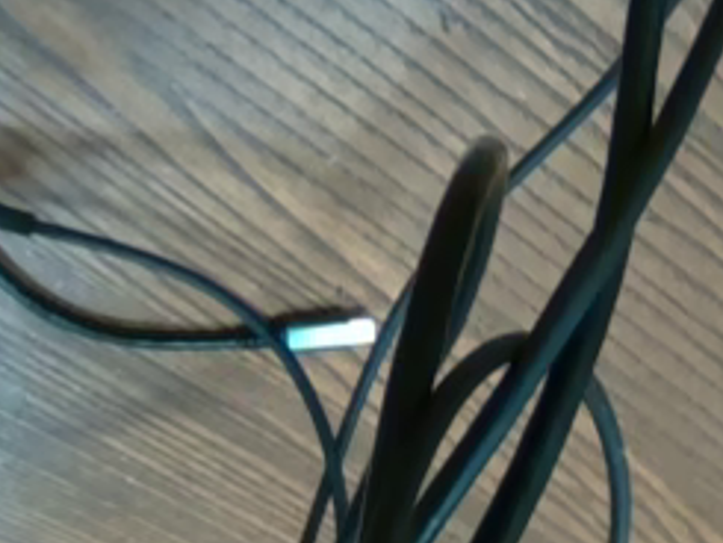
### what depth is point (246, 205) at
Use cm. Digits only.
28.9

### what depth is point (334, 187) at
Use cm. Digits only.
29.3

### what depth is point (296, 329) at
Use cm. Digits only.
31.4

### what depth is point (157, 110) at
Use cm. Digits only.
27.0

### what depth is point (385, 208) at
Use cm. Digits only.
30.1

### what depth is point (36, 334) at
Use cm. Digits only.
29.3

